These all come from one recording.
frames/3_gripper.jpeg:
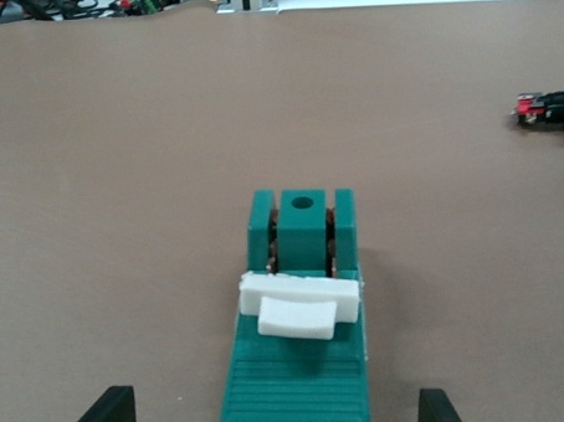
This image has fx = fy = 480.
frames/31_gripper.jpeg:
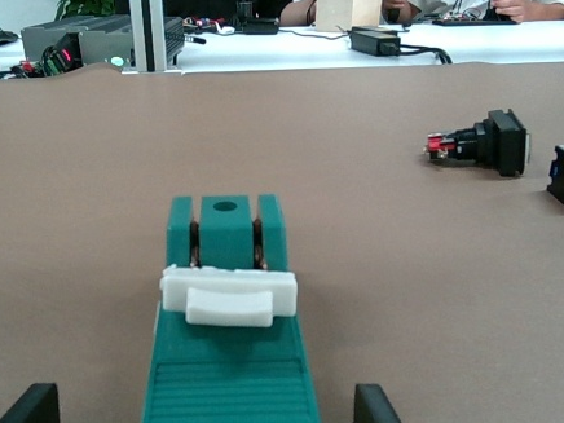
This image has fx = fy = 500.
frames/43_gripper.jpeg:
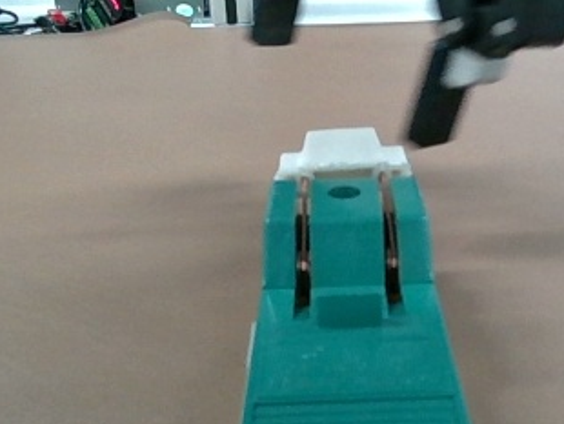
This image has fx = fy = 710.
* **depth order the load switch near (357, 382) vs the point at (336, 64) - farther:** The point at (336, 64)
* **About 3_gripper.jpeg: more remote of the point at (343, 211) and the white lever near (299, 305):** The point at (343, 211)
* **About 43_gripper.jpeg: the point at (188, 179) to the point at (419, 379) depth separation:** 7.7 inches
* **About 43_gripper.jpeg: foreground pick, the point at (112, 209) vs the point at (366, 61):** The point at (112, 209)
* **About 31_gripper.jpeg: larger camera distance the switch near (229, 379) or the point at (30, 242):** The point at (30, 242)
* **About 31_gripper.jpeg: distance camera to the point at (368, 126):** 18.1 inches
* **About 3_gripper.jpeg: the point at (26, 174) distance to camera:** 12.9 inches
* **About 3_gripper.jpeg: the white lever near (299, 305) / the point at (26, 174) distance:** 10.1 inches
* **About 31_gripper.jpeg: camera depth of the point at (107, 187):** 12.7 inches
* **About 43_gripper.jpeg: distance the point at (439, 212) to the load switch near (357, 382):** 6.3 inches
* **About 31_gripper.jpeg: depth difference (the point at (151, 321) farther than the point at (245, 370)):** 2.6 inches
